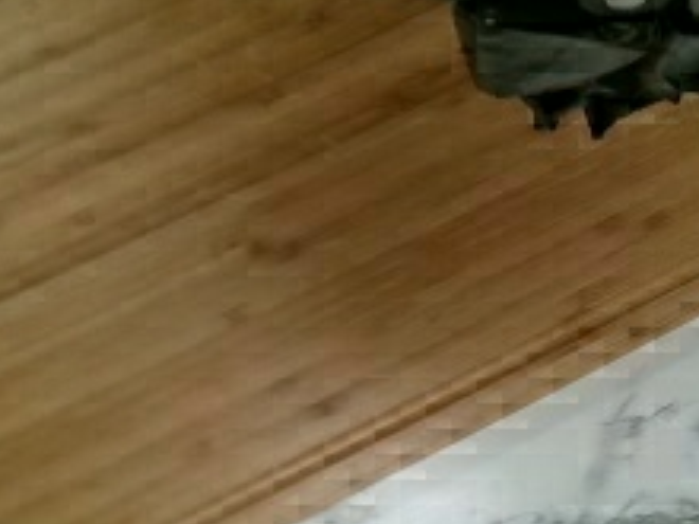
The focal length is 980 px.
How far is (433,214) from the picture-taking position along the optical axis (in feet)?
1.355

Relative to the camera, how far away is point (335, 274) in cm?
41.0

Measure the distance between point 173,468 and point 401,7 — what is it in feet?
0.718

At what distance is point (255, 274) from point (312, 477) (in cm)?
8.7

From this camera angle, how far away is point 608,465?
0.407 m

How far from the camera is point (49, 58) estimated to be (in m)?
0.433

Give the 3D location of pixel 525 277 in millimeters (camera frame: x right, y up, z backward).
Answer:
(74, -7, -407)

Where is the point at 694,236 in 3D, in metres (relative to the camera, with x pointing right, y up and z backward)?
(0.146, 0.011, -0.408)

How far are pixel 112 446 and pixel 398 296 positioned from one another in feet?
0.429

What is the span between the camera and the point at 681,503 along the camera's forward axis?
0.405 metres

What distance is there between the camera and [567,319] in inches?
15.90

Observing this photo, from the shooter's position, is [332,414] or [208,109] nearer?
[332,414]

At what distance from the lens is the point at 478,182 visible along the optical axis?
1.362ft

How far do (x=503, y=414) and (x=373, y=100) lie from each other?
0.145 metres

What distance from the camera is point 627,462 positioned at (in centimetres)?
40.7

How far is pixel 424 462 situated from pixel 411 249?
0.294ft

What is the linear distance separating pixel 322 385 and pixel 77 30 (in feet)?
0.615

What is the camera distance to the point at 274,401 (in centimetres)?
40.1

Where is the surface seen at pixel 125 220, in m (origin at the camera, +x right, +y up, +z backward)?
(-0.094, 0.017, -0.417)
